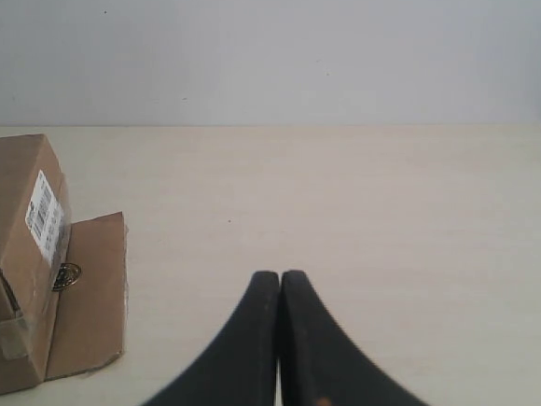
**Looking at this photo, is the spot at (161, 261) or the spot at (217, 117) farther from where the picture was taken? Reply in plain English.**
From the camera's viewpoint, the farther of the spot at (161, 261) and the spot at (217, 117) is the spot at (217, 117).

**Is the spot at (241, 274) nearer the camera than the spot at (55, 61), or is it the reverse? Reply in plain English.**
Comparing how far the spot at (241, 274) and the spot at (55, 61) are from the camera, the nearer is the spot at (241, 274).

